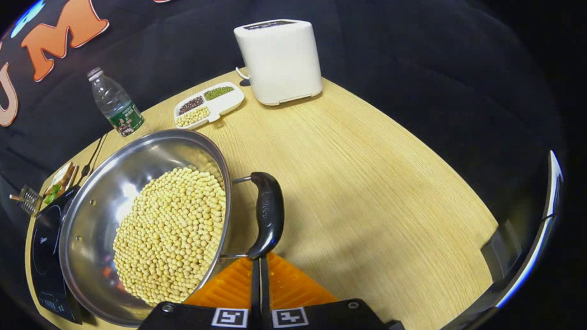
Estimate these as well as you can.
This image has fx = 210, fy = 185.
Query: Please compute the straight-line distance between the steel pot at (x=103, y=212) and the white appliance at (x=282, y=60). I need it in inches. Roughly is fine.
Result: ~15 inches.
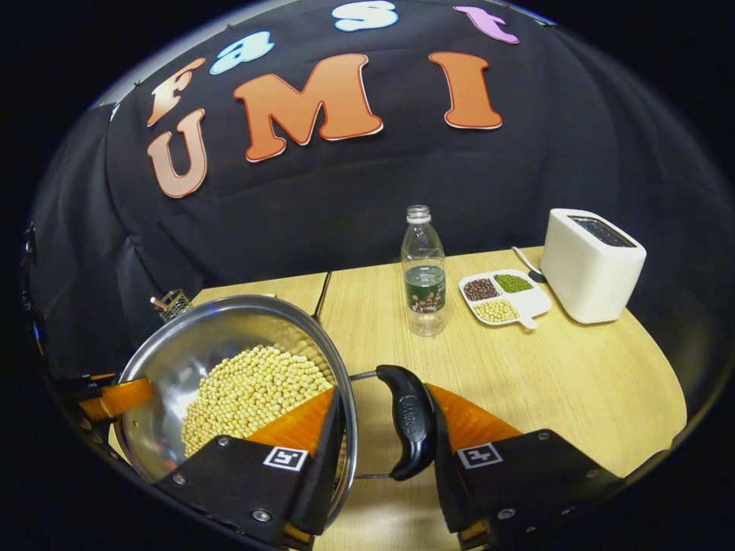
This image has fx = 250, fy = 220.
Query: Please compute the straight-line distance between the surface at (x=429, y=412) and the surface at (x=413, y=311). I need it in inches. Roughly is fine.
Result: ~11 inches.
